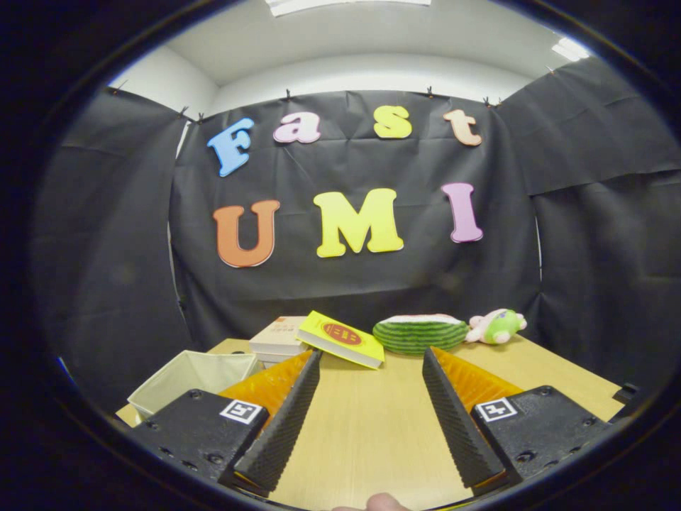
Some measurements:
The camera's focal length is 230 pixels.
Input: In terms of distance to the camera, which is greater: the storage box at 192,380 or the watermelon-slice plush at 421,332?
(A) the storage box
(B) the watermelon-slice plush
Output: (B) the watermelon-slice plush
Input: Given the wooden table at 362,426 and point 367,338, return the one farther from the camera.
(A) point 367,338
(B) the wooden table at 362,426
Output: (A) point 367,338
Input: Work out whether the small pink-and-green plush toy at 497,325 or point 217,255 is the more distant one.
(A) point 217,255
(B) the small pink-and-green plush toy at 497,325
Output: (A) point 217,255
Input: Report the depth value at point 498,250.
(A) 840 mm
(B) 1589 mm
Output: (A) 840 mm
